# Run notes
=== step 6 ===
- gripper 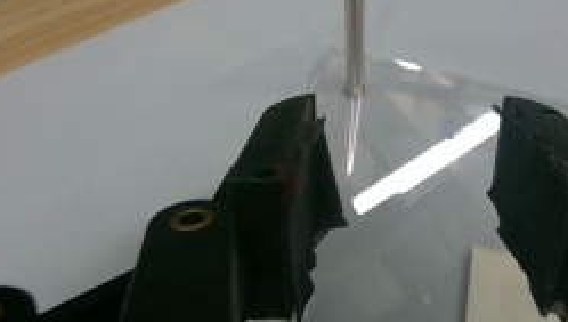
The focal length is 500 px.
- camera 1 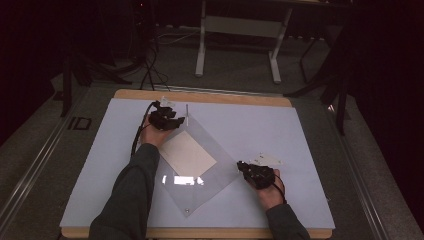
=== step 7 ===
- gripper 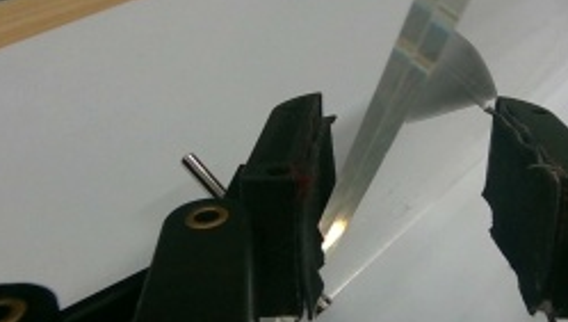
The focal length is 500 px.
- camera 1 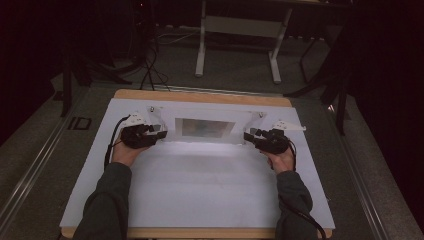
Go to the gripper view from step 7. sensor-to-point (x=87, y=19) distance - 11 inches
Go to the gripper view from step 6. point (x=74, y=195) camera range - 7 inches
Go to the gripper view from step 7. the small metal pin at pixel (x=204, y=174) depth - 8 inches
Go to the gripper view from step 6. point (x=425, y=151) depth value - 7 inches
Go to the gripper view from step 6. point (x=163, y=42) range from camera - 8 inches
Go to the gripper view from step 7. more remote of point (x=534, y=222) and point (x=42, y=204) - point (x=42, y=204)
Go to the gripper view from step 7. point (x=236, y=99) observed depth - 10 inches
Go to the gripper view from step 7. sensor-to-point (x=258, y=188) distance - 3 inches
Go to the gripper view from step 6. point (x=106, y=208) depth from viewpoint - 7 inches
